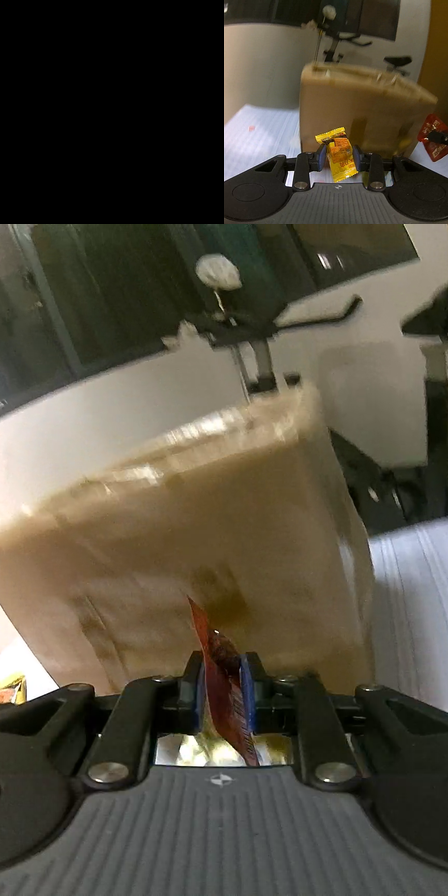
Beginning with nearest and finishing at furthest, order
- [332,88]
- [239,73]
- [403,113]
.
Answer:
[332,88] < [403,113] < [239,73]

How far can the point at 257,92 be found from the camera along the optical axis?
97.7 cm

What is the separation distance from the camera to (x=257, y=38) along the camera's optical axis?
777mm

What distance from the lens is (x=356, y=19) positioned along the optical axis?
125.4cm

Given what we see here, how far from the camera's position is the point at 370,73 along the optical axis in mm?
382

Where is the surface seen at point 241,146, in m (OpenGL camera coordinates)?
(-0.278, -0.100, -0.293)

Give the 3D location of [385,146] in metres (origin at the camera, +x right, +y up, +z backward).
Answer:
(0.109, -0.075, -0.262)

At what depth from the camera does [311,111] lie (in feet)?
0.712

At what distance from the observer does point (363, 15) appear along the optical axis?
1.184m

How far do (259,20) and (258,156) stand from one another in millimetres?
1165

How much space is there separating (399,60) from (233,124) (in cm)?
106.5

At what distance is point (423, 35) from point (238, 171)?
1499 mm

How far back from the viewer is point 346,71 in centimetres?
37.2

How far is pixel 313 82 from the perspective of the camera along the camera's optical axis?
0.193m

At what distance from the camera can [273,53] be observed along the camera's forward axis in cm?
98.1

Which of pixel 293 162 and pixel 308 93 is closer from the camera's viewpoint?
pixel 293 162

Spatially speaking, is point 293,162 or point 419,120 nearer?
point 293,162

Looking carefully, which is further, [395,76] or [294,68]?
[294,68]

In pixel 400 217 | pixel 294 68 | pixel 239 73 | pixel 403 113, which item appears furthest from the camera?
pixel 294 68

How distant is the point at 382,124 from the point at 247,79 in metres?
1.052

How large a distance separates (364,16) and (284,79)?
1164mm

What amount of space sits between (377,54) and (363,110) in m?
1.172

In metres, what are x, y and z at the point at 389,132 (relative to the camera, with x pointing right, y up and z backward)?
(0.112, -0.043, -0.250)
